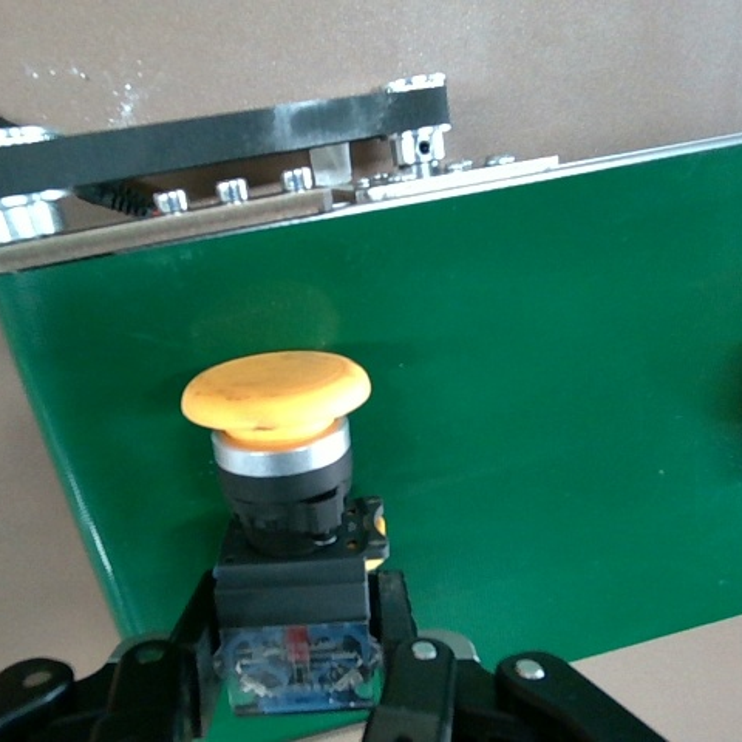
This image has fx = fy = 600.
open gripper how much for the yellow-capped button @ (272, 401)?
Something like 0.036 metres.

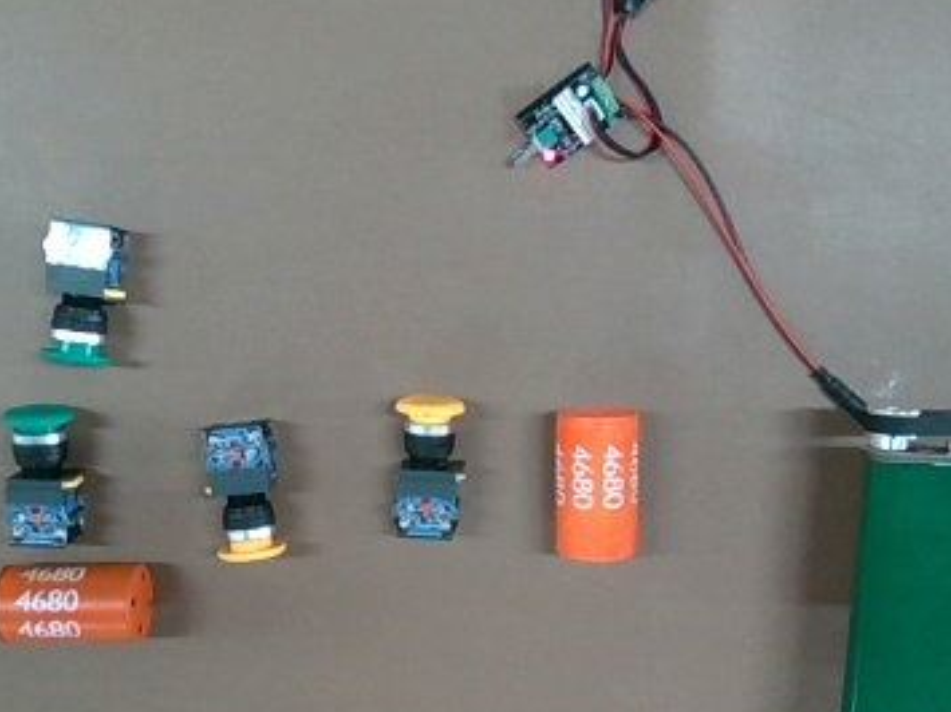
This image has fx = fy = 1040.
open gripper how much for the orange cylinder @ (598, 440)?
Something like 0.045 metres.

